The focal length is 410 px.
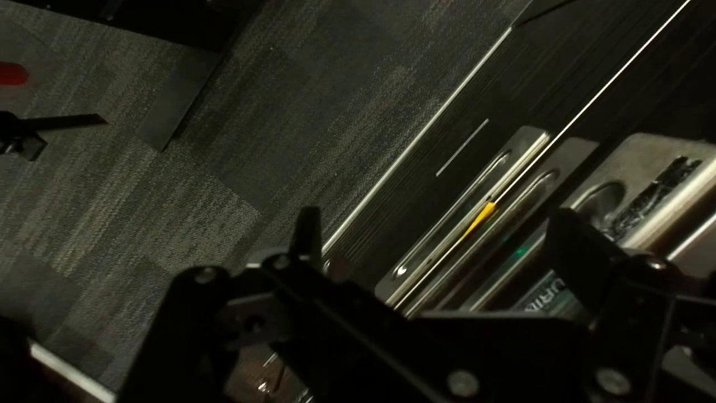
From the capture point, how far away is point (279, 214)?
43.49 inches

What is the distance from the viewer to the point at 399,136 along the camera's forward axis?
1.05m

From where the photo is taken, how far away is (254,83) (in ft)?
3.39

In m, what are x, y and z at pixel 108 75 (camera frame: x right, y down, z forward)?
(-0.637, -0.325, 1.040)

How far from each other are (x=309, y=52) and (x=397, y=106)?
256 millimetres

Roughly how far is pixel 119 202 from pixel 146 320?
352 mm

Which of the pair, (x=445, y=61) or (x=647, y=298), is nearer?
(x=647, y=298)

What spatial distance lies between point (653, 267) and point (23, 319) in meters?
1.57

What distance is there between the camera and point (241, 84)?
1034 millimetres

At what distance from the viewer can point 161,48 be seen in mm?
1020

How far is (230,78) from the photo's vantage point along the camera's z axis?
103.2cm

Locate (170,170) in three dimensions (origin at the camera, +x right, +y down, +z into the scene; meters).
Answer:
(-0.503, -0.087, 1.086)

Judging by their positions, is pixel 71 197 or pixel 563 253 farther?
pixel 71 197

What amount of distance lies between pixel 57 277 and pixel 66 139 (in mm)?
399

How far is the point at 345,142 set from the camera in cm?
105.9

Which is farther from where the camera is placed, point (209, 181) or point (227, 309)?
point (209, 181)

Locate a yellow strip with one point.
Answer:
(477,220)

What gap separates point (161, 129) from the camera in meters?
1.05
